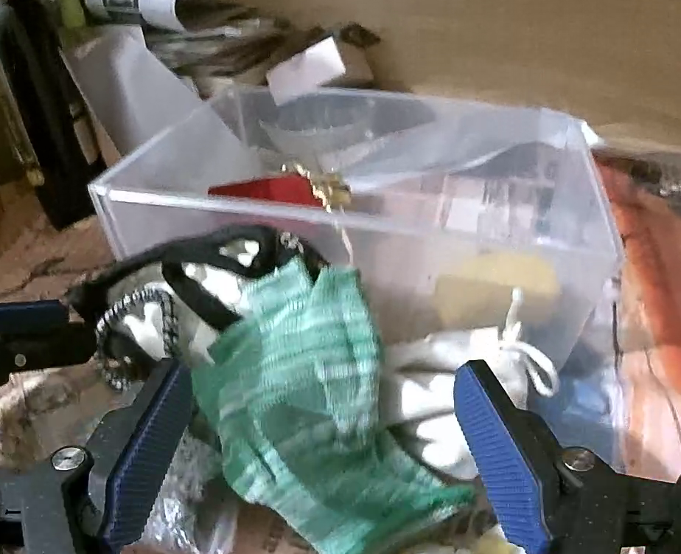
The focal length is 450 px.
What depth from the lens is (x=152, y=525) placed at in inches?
4.91

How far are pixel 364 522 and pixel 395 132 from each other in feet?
0.91

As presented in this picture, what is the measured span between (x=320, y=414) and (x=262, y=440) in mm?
20

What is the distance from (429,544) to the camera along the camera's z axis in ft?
0.42

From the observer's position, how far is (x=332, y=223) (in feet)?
0.59

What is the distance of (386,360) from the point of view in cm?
15.1

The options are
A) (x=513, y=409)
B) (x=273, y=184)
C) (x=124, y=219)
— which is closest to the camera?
(x=513, y=409)

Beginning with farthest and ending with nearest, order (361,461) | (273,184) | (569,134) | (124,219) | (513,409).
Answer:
1. (273,184)
2. (569,134)
3. (124,219)
4. (361,461)
5. (513,409)

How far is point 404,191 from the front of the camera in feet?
1.09

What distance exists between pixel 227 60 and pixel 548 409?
33.6 cm

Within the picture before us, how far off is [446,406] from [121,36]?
37.3 centimetres

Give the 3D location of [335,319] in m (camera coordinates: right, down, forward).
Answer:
(-0.001, 0.013, 0.143)

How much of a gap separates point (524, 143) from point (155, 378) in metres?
0.29

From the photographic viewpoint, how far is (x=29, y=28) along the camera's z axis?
261 millimetres

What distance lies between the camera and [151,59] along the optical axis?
0.33 m

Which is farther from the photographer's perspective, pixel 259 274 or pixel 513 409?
pixel 259 274

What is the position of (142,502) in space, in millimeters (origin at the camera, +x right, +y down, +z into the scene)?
(-37, 44, 74)

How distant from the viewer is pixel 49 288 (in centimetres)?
27.3

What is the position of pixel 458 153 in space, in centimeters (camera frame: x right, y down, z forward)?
(9.3, -9.6, 34.0)

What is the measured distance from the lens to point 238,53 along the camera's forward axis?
33.7 cm

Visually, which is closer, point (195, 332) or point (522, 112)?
point (195, 332)

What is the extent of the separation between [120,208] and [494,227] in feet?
0.76

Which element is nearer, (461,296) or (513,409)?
(513,409)
